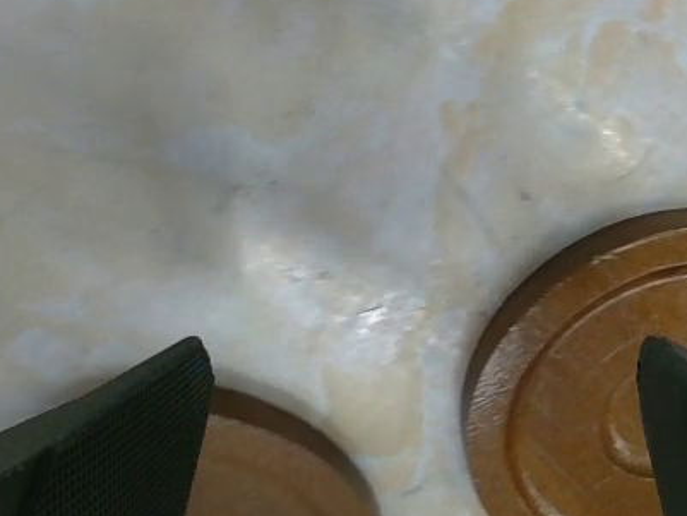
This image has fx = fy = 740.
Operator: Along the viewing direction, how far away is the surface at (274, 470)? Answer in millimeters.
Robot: 186 millimeters
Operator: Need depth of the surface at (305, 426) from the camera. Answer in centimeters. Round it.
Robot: 19 centimeters
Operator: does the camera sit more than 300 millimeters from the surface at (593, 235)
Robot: No
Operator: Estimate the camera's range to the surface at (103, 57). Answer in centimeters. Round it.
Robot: 16 centimeters
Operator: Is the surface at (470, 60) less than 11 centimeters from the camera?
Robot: No
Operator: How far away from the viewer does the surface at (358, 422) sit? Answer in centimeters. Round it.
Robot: 19 centimeters
